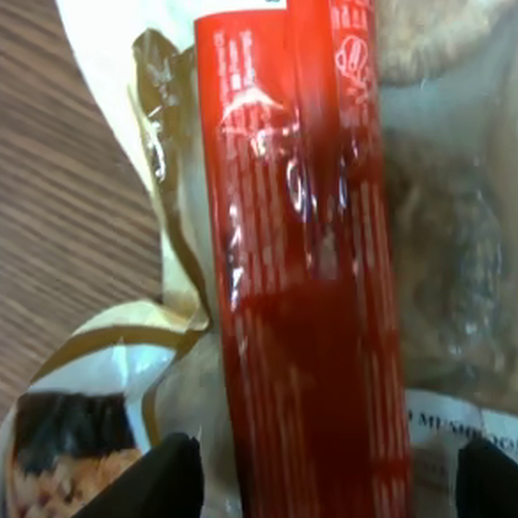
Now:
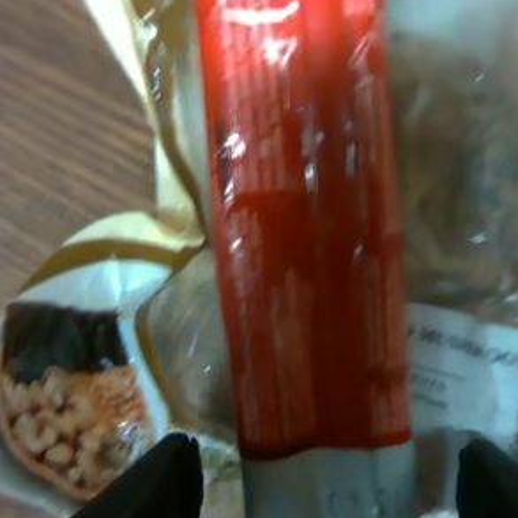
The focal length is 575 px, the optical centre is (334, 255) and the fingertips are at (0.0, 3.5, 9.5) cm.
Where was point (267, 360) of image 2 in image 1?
[273, 454]
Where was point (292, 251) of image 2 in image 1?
[295, 350]
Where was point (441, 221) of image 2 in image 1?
[435, 310]
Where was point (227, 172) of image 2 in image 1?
[232, 274]
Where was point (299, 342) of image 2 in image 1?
[303, 435]
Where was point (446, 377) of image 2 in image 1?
[446, 461]
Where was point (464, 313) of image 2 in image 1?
[461, 400]
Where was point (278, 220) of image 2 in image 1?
[281, 320]
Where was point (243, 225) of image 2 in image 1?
[247, 324]
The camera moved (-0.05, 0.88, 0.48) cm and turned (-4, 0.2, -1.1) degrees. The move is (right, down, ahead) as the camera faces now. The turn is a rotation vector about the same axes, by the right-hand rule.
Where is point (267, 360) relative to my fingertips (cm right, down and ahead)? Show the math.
Match in image 1: (273, 454)
Lens distortion: small
Corrected for the turn = (273, 454) rotated by (4, -0.2, 1.1) degrees = (269, 409)
Disparity in y = 409 - 360 = 49 px
Pixels from centre = 409 - 255 = 154 px
Depth = (focal length * move down - pixels from centre * move ahead) / disparity = (575 * 0.88 - 154 * 0.48) / 49 = (506 - 73.92) / 49 = 432.08 / 49 = 8.8 cm
Right of the camera = (x - centre x) * depth / focal length = (267 - 334) * 8.8 / 575 = -1.0 cm
Down from the camera = (y - centre y) * depth / focal length = (360 - 255) * 8.8 / 575 = 1.6 cm
Offset = (right, down, depth) - fingertips = (-1.0, 1.6, 8.8) - (0.0, 3.5, 9.5) = (-1.0, -1.9, -0.7) cm
Between the fingers? no
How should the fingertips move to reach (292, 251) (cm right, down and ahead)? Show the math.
Match in image 1: (295, 350)
Lens distortion: small
Corrected for the turn = (295, 350) rotated by (4, -0.2, 1.1) degrees = (292, 308)
Disparity in y = 308 - 251 = 57 px
Pixels from centre = 308 - 255 = 53 px
Depth = (focal length * move down - pixels from centre * move ahead) / disparity = (575 * 0.88 - 53 * 0.48) / 57 = (506 - 25.44) / 57 = 480.56 / 57 = 8.4 cm
Right of the camera = (x - centre x) * depth / focal length = (292 - 334) * 8.4 / 575 = -0.6 cm
Down from the camera = (y - centre y) * depth / focal length = (251 - 255) * 8.4 / 575 = -0.1 cm
Offset = (right, down, depth) - fingertips = (-0.6, -0.1, 8.4) - (0.0, 3.5, 9.5) = (-0.6, -3.6, -1.1) cm
Between the fingers? no
